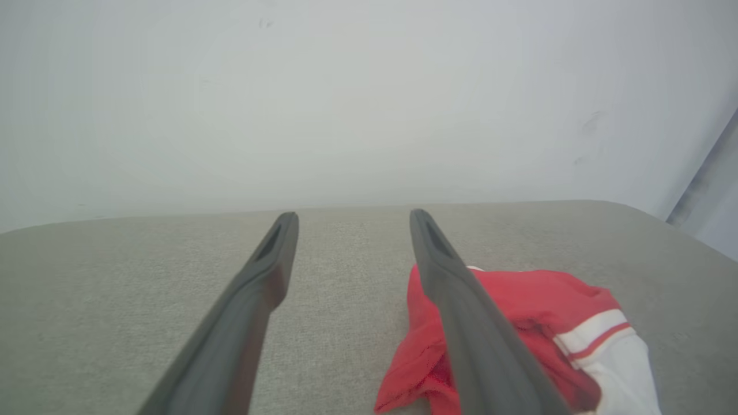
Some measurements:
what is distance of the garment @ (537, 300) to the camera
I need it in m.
0.181 m
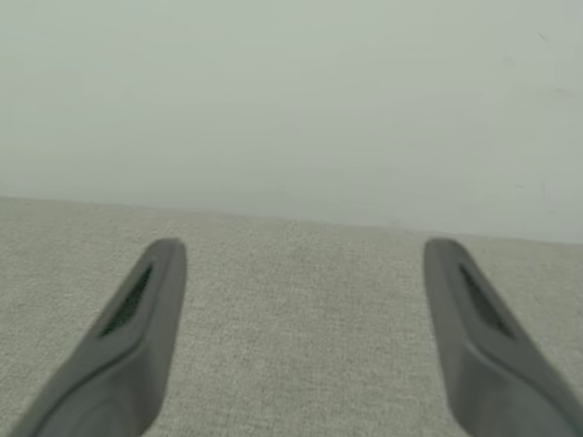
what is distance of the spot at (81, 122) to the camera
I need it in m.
0.665 m
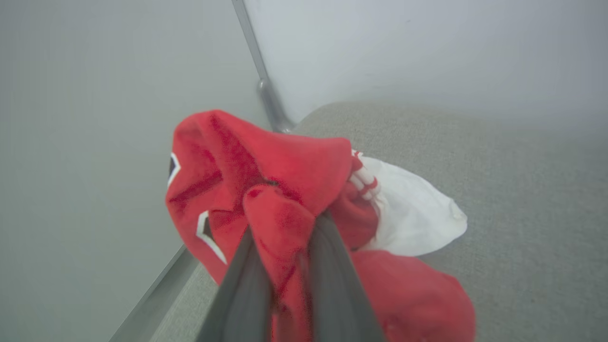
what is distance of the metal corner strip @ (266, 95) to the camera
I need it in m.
0.669 m
